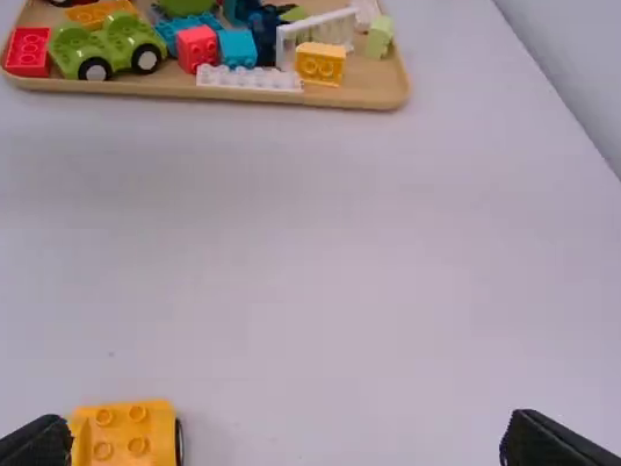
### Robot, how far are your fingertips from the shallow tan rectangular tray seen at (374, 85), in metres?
approx. 0.431 m

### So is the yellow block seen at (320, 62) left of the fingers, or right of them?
right

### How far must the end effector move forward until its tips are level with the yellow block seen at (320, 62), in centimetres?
approx. 40.2 cm

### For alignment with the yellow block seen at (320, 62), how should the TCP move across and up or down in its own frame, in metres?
0.029 m right and 0.063 m up

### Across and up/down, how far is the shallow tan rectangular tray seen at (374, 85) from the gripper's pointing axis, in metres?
0.085 m right and 0.042 m up

